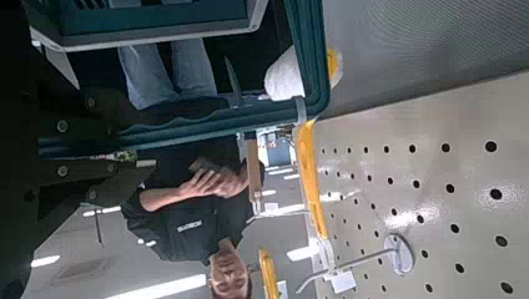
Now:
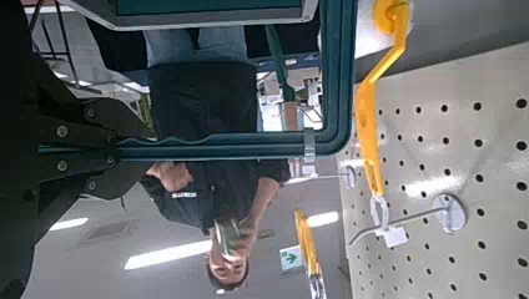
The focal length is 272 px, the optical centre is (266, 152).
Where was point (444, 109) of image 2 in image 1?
[386, 150]
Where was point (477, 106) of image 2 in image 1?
[412, 148]
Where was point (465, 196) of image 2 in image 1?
[410, 237]
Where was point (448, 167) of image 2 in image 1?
[394, 207]
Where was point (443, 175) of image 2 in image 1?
[391, 214]
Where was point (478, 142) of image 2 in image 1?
[416, 183]
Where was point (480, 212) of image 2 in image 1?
[425, 254]
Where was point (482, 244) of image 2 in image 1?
[429, 288]
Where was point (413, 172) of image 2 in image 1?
[366, 211]
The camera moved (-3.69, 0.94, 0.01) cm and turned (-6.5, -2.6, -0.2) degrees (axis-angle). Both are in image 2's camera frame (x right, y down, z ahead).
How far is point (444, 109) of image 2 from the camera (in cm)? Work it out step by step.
In image 1: (386, 150)
Lens distortion: small
Corrected for the turn = (386, 150) rotated by (6.5, 2.6, 0.2) degrees = (402, 119)
Shift in x = 402 - 444 = -42 px
Pixels from centre = 402 - 266 = 136 px
Depth = (focal length * move right - pixels from centre * move ahead) / shift = (272 * (-3.69) - 136 * 0.01) / (-42) = (-1003.68 - 1.36) / (-42) = -1005.04 / (-42) = 23.9 cm
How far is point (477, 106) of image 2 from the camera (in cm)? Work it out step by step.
In image 1: (412, 148)
Lens distortion: small
Corrected for the turn = (412, 148) rotated by (6.5, 2.6, 0.2) degrees = (430, 117)
Shift in x = 430 - 477 = -47 px
Pixels from centre = 430 - 266 = 164 px
Depth = (focal length * move right - pixels from centre * move ahead) / shift = (272 * (-3.69) - 164 * 0.01) / (-47) = (-1003.68 - 1.64) / (-47) = -1005.32 / (-47) = 21.4 cm
